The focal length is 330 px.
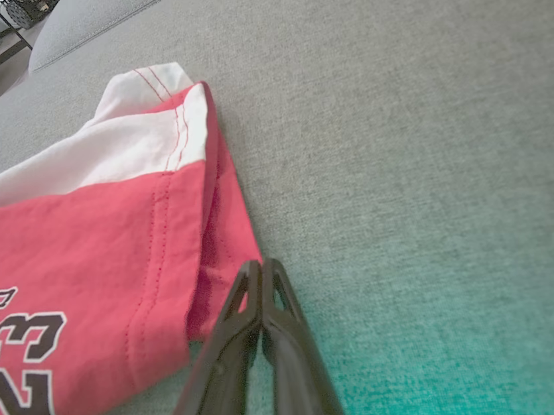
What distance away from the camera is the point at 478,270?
92 millimetres

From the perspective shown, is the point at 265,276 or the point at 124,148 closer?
the point at 265,276

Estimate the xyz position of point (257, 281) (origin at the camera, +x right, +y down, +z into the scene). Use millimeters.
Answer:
(-5, 21, 90)

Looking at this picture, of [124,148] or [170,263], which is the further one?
[124,148]

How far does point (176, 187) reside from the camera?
12.2 centimetres

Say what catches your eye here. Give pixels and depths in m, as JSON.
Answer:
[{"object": "red fabric", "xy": [32, 243], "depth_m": 0.125}]

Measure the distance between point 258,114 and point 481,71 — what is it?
8.7 centimetres

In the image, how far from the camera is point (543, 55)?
0.123 m

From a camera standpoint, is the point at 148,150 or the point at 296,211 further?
the point at 148,150

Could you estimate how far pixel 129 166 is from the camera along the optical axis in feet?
0.455

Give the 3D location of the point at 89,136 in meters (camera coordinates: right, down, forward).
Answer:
(-0.085, -0.032, 0.147)

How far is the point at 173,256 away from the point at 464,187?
96 mm

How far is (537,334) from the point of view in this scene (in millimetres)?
80

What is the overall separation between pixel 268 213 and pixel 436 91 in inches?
3.01

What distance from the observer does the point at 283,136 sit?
141 mm

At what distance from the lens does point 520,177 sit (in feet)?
0.334

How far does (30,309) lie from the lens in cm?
10.5

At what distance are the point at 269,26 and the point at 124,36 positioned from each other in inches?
6.43
